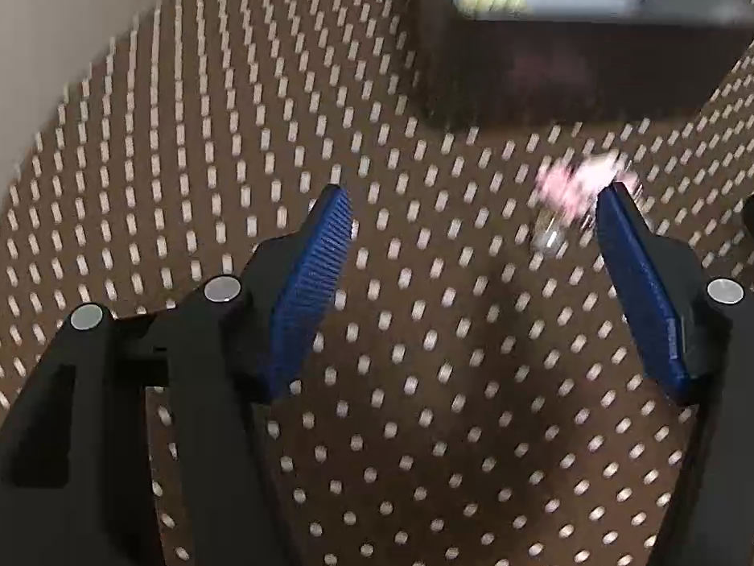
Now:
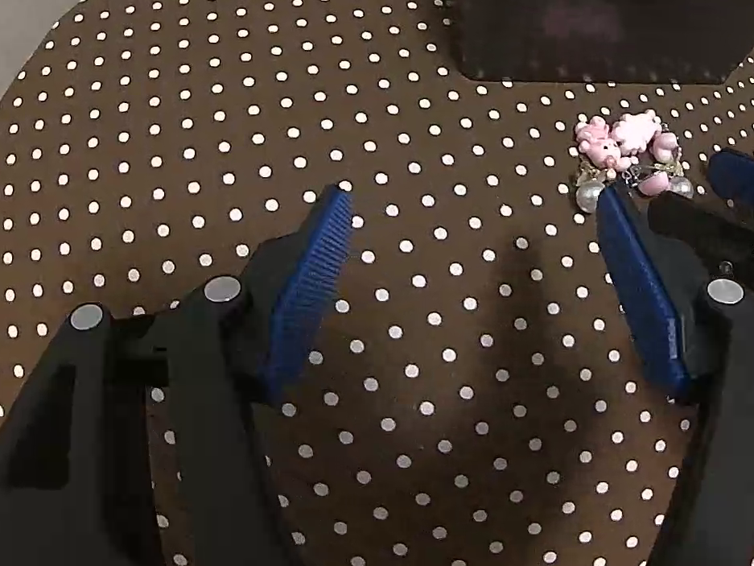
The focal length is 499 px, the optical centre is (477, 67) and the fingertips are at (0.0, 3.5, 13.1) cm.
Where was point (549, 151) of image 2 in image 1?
[510, 198]
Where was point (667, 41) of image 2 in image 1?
[634, 83]
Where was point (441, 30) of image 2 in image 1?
[412, 83]
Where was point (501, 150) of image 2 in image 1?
[465, 197]
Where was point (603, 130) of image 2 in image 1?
[563, 176]
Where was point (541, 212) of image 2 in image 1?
[503, 253]
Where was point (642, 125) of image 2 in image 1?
[602, 169]
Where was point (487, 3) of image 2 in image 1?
[443, 66]
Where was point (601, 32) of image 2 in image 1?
[568, 77]
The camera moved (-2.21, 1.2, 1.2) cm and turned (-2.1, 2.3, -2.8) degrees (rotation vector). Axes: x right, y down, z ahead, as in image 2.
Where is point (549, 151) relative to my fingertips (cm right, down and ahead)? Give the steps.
Same point in image 1: (510, 198)
Lens distortion: small
Without the rotation = (510, 198) rotated by (2.1, -2.3, 2.8) degrees = (484, 179)
Shift in x = 484 - 549 = -65 px
Pixels from centre = 484 - 477 = 7 px
Depth = (focal length * move right - pixels from centre * move ahead) / shift = (499 * (-2.21) - 7 * 1.2) / (-65) = (-1102.79 - 8.4) / (-65) = -1111.19 / (-65) = 17.1 cm
Right of the camera = (x - centre x) * depth / focal length = (549 - 477) * 17.1 / 499 = 2.5 cm
Down from the camera = (y - centre y) * depth / focal length = (151 - 67) * 17.1 / 499 = 2.9 cm
From the fingertips = (right, down, depth) - fingertips = (2.5, 2.9, 17.1) - (0.0, 3.5, 13.1) = (2.5, -0.6, 4.0) cm
Would the fingertips close on that exact spot? no
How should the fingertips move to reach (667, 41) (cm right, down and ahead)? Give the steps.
Same point in image 1: (634, 83)
Lens distortion: too large to triangulate
Depth: about 19.4 cm
Right of the camera: about 7.8 cm
Down from the camera: about -1.1 cm
From the fingertips = (right, down, depth) - fingertips = (7.8, -1.1, 19.4) - (0.0, 3.5, 13.1) = (7.8, -4.6, 6.3) cm
Would the fingertips close on that exact spot? no
